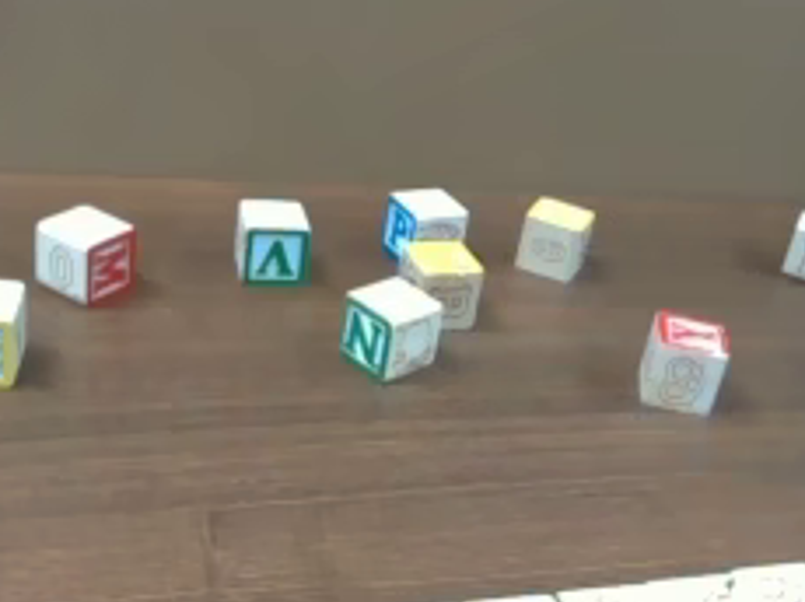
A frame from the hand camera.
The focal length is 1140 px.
Which way does the plain-faced cube @ x=89, y=239 slide in the picture if it's pulled toward the pale wooden cube @ x=446, y=274, right or left?
A) left B) right
B) right
Would moving the plain-faced cube @ x=89, y=239 rightward in the camera view bring it horizontally closer to the pale wooden cube @ x=446, y=274?
A) yes B) no
A) yes
